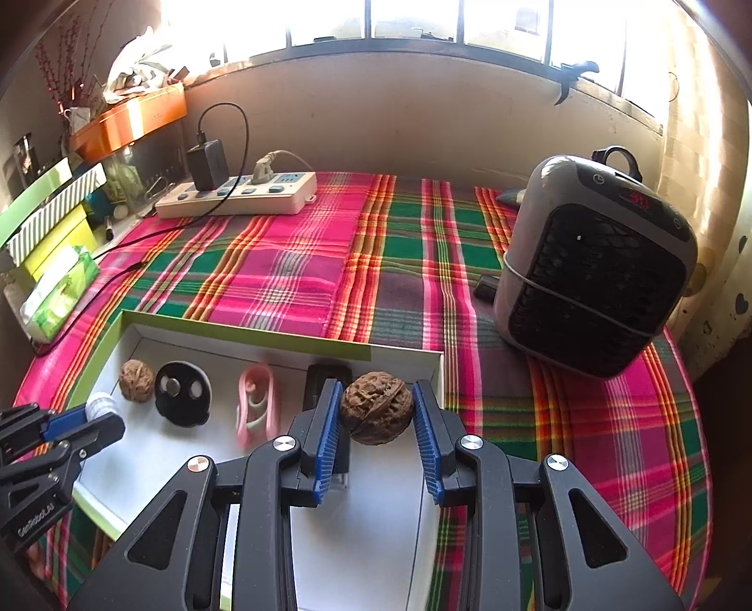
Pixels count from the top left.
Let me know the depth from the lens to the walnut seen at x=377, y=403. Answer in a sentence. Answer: The estimated depth of the walnut seen at x=377, y=403 from the camera is 4.1 in.
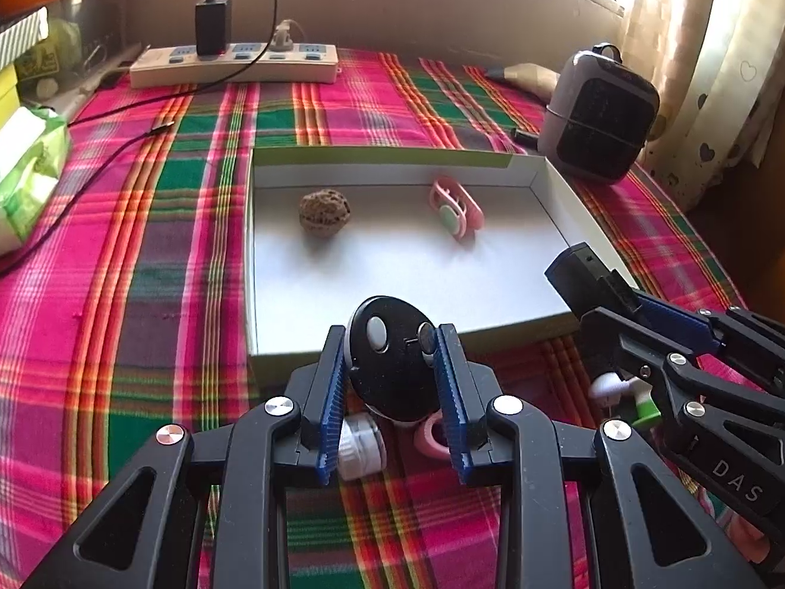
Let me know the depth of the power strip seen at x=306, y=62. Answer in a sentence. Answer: The estimated depth of the power strip seen at x=306, y=62 from the camera is 14.7 in.
